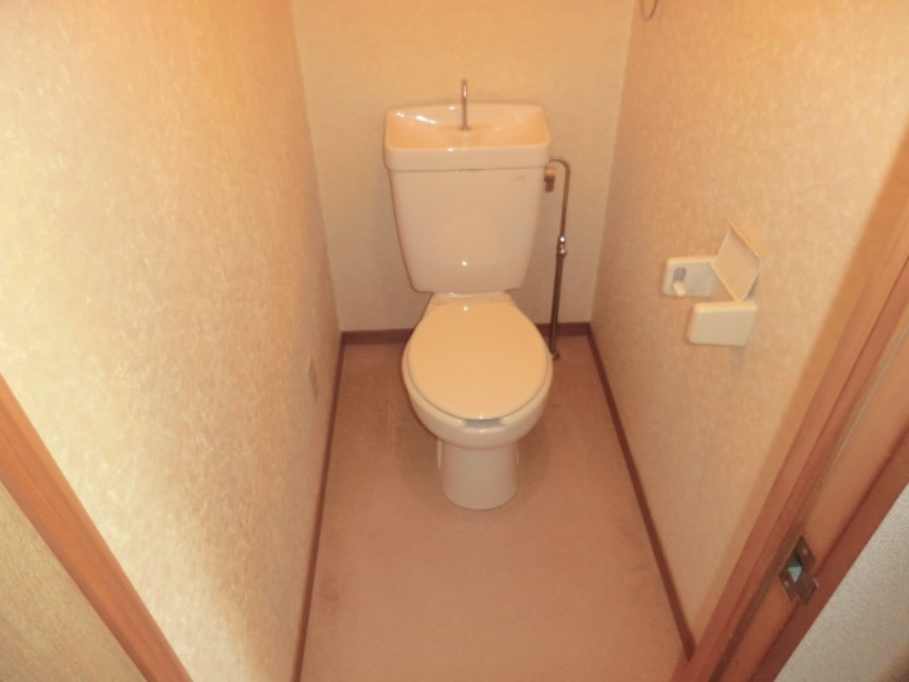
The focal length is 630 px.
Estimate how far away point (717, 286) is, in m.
1.014
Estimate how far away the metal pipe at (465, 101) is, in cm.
152.7
